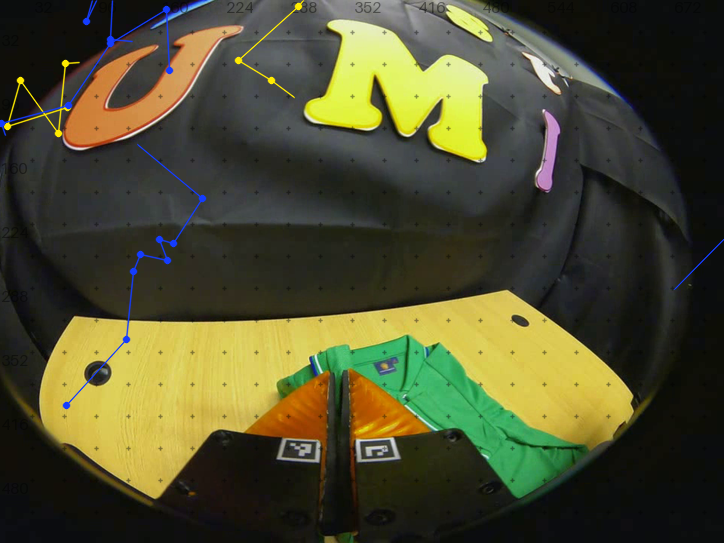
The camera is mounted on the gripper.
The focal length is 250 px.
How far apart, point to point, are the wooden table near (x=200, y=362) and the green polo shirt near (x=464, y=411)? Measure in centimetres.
34.8 centimetres

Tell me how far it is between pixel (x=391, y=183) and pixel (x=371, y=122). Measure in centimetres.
10.8 centimetres

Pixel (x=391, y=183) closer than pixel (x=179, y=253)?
no

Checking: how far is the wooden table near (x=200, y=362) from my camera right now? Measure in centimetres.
24.3 centimetres

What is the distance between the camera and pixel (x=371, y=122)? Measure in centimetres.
27.7 centimetres

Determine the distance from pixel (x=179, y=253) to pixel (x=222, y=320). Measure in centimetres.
14.4 centimetres

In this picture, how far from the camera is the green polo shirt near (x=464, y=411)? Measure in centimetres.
23.3 centimetres

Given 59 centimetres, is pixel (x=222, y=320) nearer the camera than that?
yes

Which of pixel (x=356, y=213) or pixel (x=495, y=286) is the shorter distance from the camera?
pixel (x=356, y=213)

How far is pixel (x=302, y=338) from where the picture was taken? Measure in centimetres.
34.0 centimetres

